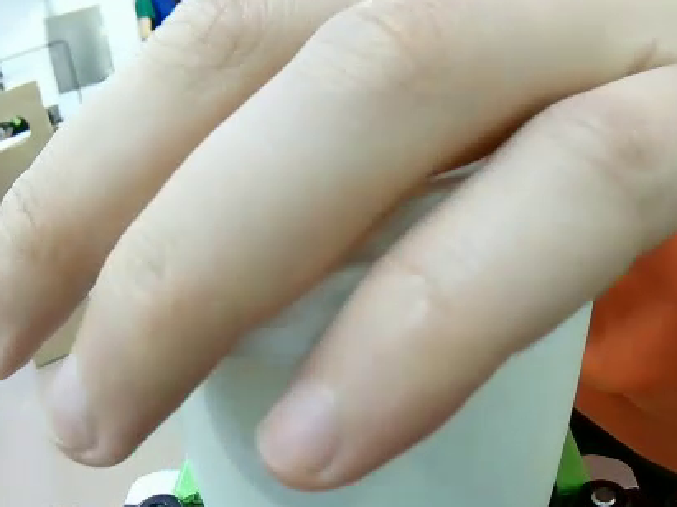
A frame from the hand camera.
camera to the point at x=438, y=283 distance pls ~2.4 in
camera to the point at x=654, y=53 distance pls ~2.8 in
camera to the point at x=546, y=465 distance pls ~3.5 in
camera to the point at x=14, y=394 distance pls ~16.6 in
camera to the point at x=544, y=445 distance pls ~3.3 in
camera to the point at x=531, y=20 distance pls ~2.7 in
What's the distance to the point at x=402, y=417 from the camera position? ~2.4 in
Quick check: how far is the point at x=544, y=445 from the point at x=402, y=417? ~1.4 in
